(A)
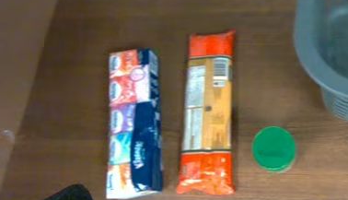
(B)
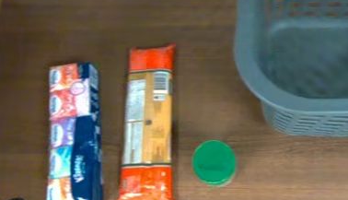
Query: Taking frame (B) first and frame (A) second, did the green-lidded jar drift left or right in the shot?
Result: right
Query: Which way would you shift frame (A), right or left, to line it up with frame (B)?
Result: left
